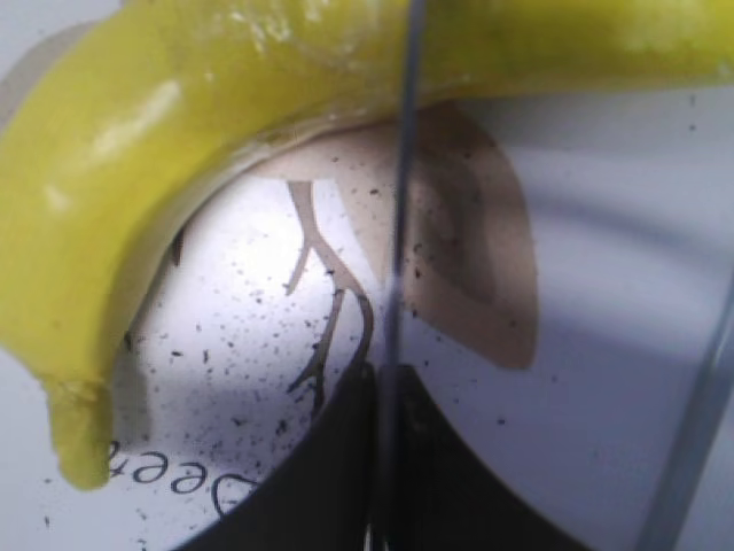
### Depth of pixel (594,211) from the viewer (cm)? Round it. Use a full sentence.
From where the picture was taken, pixel (594,211) is about 13 cm away.

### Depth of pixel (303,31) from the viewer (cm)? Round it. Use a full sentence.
From where the picture was taken, pixel (303,31) is about 9 cm away.

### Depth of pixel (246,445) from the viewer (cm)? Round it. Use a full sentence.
From where the picture was taken, pixel (246,445) is about 13 cm away.

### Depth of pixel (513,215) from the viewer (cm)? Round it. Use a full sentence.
From where the picture was taken, pixel (513,215) is about 13 cm away.

